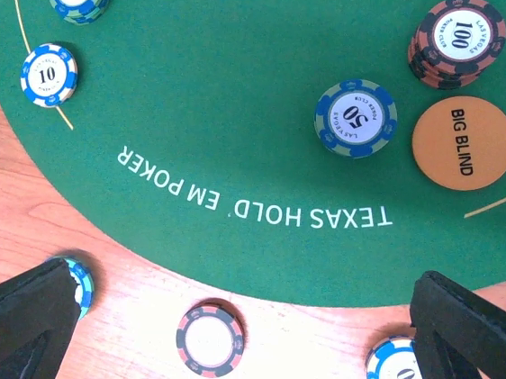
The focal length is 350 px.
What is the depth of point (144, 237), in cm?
21.5
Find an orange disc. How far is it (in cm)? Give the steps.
Position in the image: (463, 138)
Endpoints: (464, 96), (464, 190)
Size in pixels = 190 - 96 = 94 px
Physical size ≈ 4.9 cm
Distance from the camera = focal length · physical size / size in pixels = 350 · 4.9 / 94 = 18.2 cm
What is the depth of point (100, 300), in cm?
22.0
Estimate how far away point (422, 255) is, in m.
0.184
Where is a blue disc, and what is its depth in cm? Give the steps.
Position in the image: (355, 113)
Endpoints: (314, 118), (396, 118)
Size in pixels = 396 - 314 = 82 px
Physical size ≈ 4.0 cm
Distance from the camera = focal length · physical size / size in pixels = 350 · 4.0 / 82 = 17.1 cm
